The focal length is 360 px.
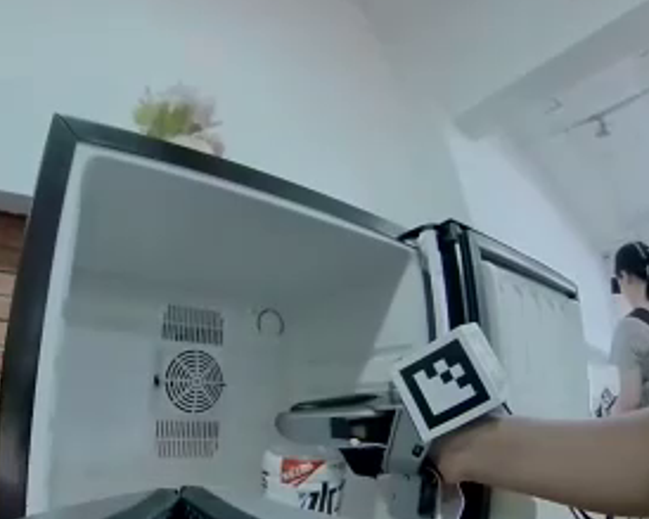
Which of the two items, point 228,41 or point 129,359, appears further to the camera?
point 228,41

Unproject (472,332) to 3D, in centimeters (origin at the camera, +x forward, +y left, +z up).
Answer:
(29.0, -11.7, -5.4)

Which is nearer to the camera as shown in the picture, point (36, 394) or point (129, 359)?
point (36, 394)

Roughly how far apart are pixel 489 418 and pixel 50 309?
327mm

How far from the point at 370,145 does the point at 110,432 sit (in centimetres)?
134.5

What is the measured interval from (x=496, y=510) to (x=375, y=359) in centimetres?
21.3

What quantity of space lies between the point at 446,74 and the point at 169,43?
1.231 metres

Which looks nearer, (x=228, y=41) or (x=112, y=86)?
(x=112, y=86)

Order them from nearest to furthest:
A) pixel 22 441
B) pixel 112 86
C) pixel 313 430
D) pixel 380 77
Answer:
pixel 22 441 < pixel 313 430 < pixel 112 86 < pixel 380 77

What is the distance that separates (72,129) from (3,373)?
175mm

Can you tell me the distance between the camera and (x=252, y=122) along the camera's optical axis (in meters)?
1.039

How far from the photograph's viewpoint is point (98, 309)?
35.9 centimetres

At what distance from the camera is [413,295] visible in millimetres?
436

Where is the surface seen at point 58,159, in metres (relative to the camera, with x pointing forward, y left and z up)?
(0.190, 0.168, 0.073)

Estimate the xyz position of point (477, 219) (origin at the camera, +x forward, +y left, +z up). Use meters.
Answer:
(1.380, -0.560, 0.150)

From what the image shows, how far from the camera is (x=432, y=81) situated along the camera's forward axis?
1.699m

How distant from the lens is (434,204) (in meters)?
1.451

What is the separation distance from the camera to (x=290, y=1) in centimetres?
152.3

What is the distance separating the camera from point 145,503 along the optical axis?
0.247 feet

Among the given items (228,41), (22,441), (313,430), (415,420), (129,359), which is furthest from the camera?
(228,41)

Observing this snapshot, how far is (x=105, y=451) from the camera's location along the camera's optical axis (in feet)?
1.032

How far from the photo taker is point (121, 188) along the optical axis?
0.819 feet

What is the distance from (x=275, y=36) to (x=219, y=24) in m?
0.256
